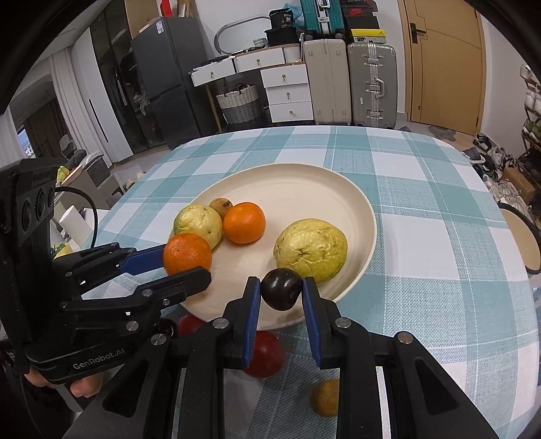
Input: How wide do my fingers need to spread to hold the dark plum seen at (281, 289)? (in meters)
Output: ~0.023 meters.
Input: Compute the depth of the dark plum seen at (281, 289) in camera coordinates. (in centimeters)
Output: ~11.1 centimeters.
